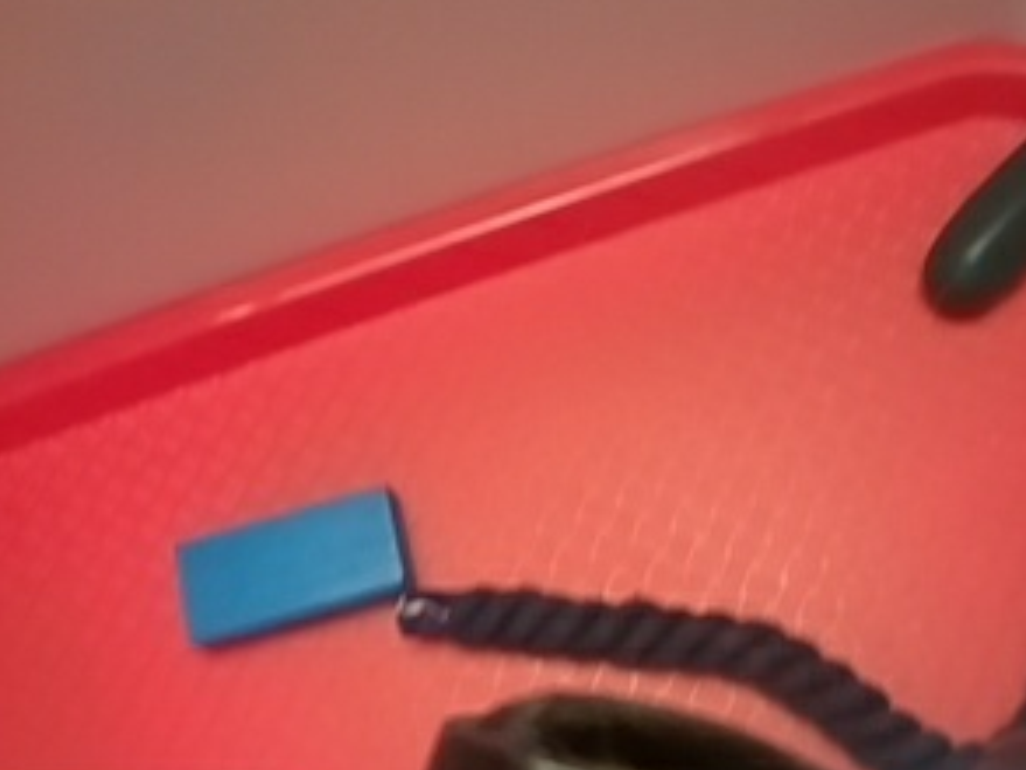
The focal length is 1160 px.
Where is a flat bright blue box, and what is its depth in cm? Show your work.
Location: (295, 568)
Endpoints: (178, 597), (403, 542)
Span in pixels = √((403 − 178)² + (597 − 542)²) = 232 px
Actual span ≈ 6.5 cm
Depth = focal length × actual span ÷ span in pixels = 1160 × 6.5 ÷ 232 = 32.5 cm
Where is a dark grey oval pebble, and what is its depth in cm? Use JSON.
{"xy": [1017, 215], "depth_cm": 32.1}
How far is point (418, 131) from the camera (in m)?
0.308
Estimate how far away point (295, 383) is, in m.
0.343
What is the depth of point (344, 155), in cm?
30.7
